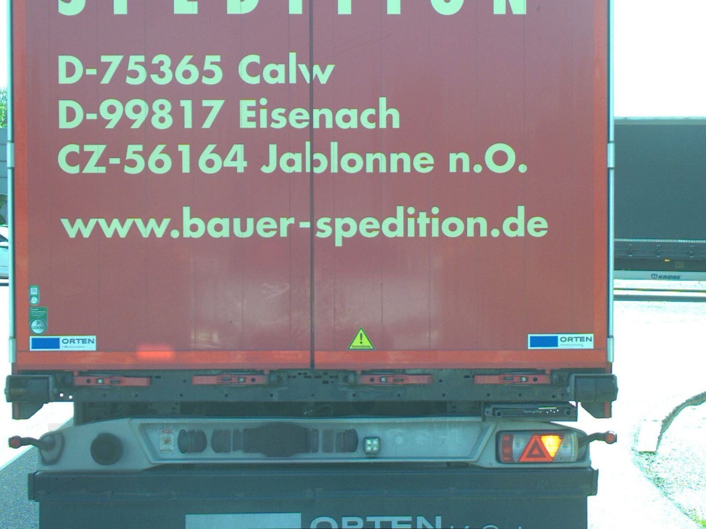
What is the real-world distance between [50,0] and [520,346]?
2487 mm

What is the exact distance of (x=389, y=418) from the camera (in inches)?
335

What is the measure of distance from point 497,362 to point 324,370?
728mm

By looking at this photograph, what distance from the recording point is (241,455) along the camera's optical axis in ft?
21.4

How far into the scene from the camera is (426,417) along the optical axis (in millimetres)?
8512

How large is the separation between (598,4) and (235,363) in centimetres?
209

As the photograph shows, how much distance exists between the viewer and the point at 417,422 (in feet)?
28.0

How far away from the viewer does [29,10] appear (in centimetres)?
629

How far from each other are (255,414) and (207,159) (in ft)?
8.27

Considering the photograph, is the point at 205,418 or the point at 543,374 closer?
the point at 543,374

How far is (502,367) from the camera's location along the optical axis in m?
6.30

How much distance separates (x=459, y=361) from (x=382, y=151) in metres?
0.94

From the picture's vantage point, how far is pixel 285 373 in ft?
20.7

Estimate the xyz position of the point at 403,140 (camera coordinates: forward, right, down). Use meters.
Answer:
(6.39, 0.21, -0.52)

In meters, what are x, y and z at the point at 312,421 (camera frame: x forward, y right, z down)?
(8.50, -0.23, 0.88)

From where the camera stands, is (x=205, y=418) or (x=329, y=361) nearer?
(x=329, y=361)

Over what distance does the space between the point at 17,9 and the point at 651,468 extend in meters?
5.75

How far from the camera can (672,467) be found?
1028cm

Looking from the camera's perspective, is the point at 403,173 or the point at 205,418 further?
the point at 205,418

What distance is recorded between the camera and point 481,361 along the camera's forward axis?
6.30 metres

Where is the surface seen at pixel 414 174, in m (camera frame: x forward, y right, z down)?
(6.50, 0.26, -0.39)
